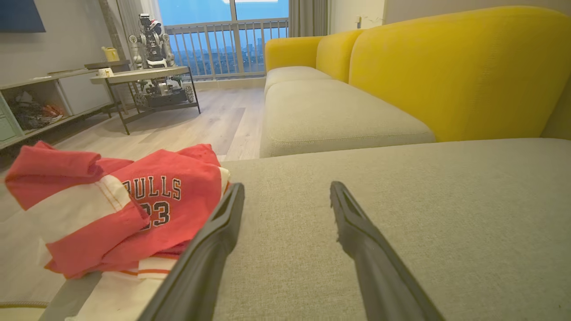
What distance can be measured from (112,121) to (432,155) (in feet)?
8.658

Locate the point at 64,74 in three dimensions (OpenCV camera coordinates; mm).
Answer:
(-1820, -660, 1732)

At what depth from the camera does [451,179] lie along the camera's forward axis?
346mm

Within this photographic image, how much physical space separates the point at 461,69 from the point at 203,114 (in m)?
2.049

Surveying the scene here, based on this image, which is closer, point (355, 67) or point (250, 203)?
point (250, 203)

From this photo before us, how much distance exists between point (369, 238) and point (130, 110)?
2.922 metres

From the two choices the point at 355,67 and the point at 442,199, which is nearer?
the point at 442,199

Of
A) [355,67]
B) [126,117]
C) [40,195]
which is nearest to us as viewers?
[40,195]

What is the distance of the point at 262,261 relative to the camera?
0.799 feet

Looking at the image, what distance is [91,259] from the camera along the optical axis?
0.203 m

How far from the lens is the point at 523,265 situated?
0.683 feet

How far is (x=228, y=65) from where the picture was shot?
3467 mm

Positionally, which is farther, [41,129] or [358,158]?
[41,129]

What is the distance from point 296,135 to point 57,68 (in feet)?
8.657

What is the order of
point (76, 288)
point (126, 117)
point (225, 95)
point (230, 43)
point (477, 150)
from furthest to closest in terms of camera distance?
point (230, 43) → point (225, 95) → point (126, 117) → point (477, 150) → point (76, 288)

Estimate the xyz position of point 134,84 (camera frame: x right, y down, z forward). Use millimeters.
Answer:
(-1568, -736, 2280)

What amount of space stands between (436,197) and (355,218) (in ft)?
0.988

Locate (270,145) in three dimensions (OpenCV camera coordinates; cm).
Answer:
(-4.2, -2.7, 69.4)

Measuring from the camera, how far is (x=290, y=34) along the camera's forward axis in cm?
317.6

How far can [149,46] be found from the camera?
227.0cm

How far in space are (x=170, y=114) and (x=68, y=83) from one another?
0.825 meters

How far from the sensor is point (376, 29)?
1195mm

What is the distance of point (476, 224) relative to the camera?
25.8cm
